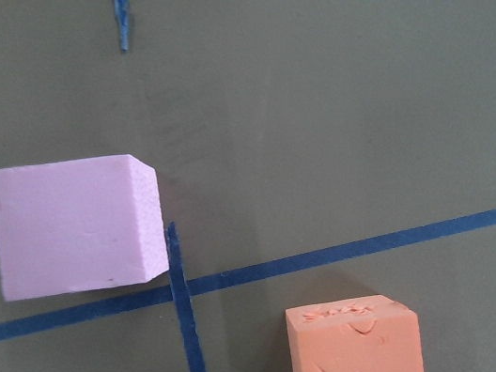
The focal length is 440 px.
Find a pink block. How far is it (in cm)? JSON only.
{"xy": [79, 224], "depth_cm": 19.7}
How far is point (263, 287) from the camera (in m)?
0.266
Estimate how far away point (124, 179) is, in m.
0.199
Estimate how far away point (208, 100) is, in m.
0.261
